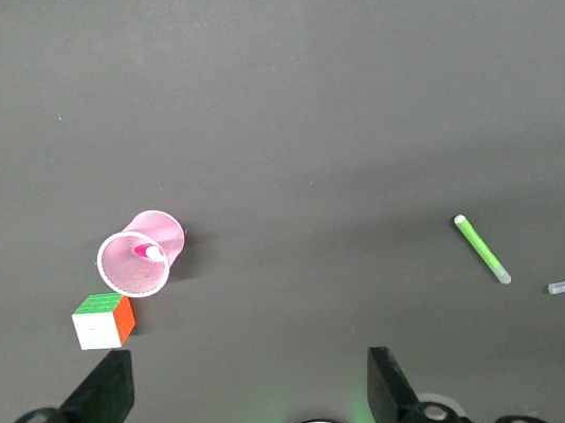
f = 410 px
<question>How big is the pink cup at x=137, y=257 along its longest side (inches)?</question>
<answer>I'd put the pink cup at x=137, y=257 at 4.9 inches.</answer>
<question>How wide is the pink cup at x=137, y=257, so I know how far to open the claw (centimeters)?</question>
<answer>My estimate is 8.4 centimeters.</answer>
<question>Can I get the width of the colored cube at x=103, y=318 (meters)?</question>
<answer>Best guess: 0.083 meters.</answer>
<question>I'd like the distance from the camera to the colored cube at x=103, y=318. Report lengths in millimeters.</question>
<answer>Looks like 581 millimeters.</answer>
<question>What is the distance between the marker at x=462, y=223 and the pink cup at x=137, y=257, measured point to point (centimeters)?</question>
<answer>Around 45.6 centimeters.</answer>
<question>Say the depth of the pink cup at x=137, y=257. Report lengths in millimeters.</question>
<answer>About 574 millimeters.</answer>
